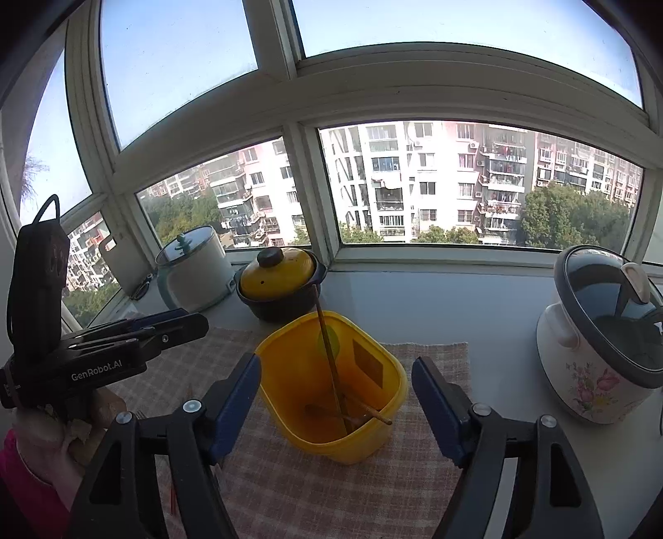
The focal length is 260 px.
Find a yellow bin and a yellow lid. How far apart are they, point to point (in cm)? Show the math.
Yellow bin: at (293, 358), depth ≈ 28.9 cm
Yellow lid: at (277, 272), depth ≈ 44.0 cm
Gap in the image plane ≈ 12.2 cm
Depth gap = 44.0 − 28.9 = 15.1 cm
Total distance = √(gap in the image plane² + depth gap²) = √(12.2² + 15.1²) = 19.4 cm
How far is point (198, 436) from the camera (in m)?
0.063
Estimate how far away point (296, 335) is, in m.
0.279
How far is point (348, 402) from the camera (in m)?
0.326
